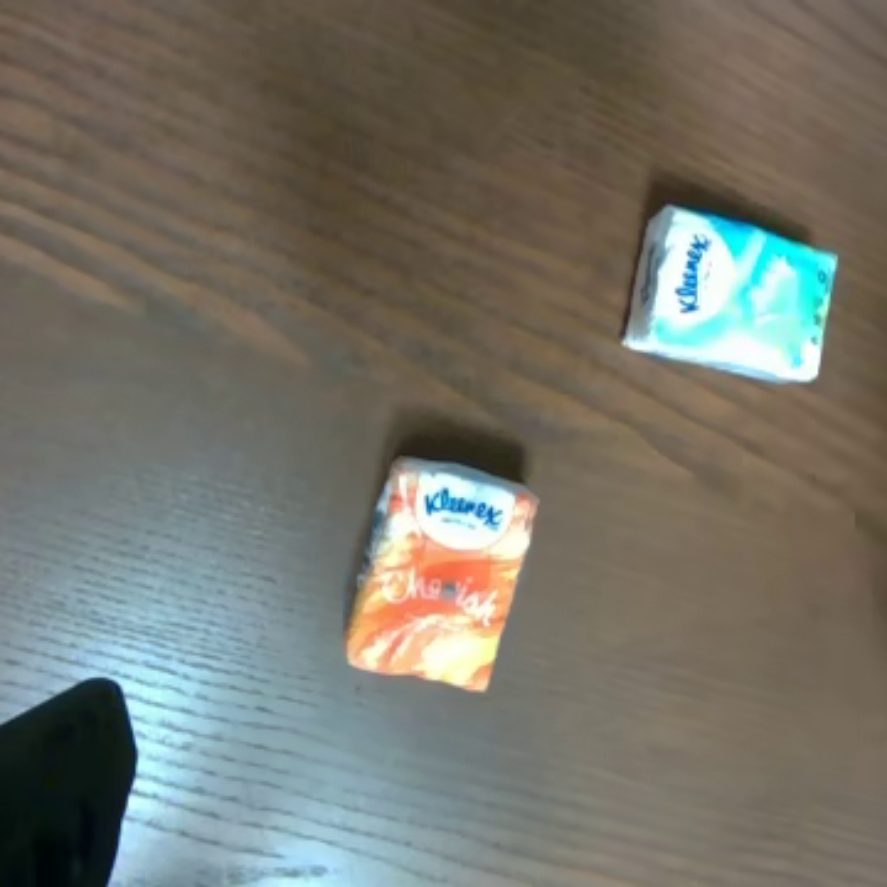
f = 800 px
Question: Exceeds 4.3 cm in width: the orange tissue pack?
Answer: Yes.

